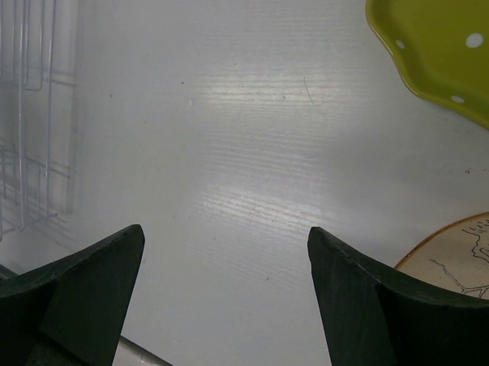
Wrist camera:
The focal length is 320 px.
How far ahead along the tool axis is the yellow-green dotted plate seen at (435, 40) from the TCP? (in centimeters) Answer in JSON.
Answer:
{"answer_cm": 10.4}
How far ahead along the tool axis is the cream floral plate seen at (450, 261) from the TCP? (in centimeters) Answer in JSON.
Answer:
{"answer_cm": 0.7}
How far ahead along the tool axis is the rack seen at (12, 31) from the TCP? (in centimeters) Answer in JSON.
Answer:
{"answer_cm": 33.5}
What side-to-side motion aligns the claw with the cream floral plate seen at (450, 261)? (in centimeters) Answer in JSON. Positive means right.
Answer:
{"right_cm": 13.1}
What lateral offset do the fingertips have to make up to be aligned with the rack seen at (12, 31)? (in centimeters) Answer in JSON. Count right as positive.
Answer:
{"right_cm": -28.5}
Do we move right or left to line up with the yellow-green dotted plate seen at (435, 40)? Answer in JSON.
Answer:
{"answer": "right"}
